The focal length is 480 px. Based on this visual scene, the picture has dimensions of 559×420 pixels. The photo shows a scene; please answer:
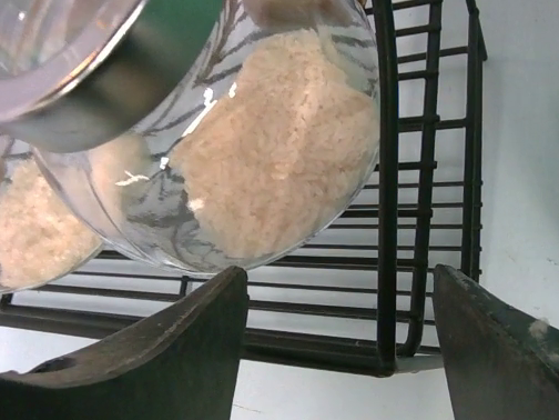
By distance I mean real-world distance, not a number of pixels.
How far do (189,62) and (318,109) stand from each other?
0.160 ft

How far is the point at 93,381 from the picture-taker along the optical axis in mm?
63

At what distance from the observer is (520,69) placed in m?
0.292

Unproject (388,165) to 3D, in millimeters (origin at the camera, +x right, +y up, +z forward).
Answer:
(29, 12, 125)

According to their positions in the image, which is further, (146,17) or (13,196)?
(13,196)

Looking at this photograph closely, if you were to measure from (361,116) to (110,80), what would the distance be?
82mm

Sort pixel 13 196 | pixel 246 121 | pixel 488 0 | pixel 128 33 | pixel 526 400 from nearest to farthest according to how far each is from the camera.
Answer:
pixel 526 400 → pixel 128 33 → pixel 246 121 → pixel 13 196 → pixel 488 0

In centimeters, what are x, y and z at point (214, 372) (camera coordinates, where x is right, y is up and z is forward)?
(-1.5, -3.8, 11.3)

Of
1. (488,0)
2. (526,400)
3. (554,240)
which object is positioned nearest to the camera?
(526,400)

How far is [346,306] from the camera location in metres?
0.309

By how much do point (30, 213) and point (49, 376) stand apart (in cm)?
13.7

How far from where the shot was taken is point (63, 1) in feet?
0.384

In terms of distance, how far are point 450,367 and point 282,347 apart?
0.053 meters

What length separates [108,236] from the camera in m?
0.146

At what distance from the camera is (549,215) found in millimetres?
261

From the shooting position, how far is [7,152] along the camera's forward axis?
17.8 cm

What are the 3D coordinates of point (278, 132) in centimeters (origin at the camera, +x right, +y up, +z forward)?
(0.0, 2.3, 14.5)

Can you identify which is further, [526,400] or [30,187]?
[30,187]

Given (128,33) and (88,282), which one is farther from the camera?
(88,282)

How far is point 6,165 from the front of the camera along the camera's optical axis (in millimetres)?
180

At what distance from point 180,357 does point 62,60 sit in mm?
64

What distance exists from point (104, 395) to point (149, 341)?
2.5 centimetres

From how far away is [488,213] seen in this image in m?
0.278
